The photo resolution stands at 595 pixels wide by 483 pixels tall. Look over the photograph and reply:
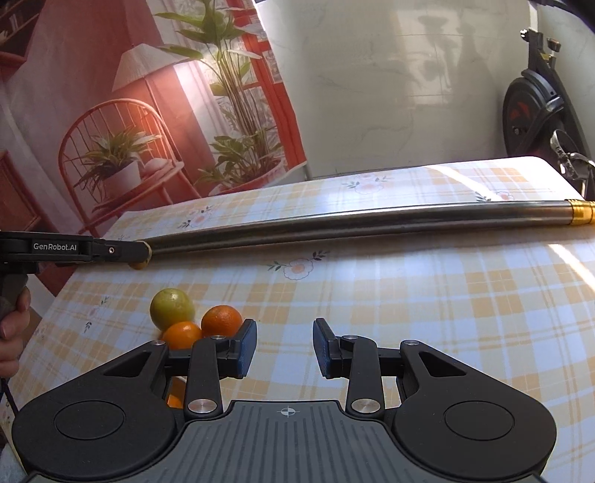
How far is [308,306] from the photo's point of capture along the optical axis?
0.249 meters

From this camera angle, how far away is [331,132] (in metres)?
1.218

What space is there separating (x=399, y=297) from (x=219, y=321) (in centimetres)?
15.5

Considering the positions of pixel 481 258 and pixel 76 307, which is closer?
pixel 481 258

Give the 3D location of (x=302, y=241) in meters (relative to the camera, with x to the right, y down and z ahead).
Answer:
(0.021, -0.023, 0.316)

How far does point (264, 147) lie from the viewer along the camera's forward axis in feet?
3.402

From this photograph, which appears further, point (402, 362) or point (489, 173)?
point (489, 173)

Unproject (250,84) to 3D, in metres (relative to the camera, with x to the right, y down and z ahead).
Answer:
(-0.127, -0.663, 0.884)

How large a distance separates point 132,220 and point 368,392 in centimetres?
62.8

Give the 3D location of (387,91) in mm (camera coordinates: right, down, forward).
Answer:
(464, -766, 1027)

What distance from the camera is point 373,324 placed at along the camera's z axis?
0.213 m

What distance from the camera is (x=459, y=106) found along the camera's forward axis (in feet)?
3.151

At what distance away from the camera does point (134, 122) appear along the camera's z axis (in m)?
0.746

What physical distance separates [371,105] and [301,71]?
13.94 inches

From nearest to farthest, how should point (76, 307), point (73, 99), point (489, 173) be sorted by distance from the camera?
point (489, 173), point (76, 307), point (73, 99)

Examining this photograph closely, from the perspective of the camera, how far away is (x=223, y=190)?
104.8 centimetres

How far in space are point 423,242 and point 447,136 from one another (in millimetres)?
1212

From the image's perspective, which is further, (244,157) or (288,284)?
(244,157)

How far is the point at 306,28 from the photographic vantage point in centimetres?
88.7

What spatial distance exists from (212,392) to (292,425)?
23 millimetres

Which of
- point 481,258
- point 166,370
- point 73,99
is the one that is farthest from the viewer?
point 73,99

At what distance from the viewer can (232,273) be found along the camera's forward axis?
314 millimetres
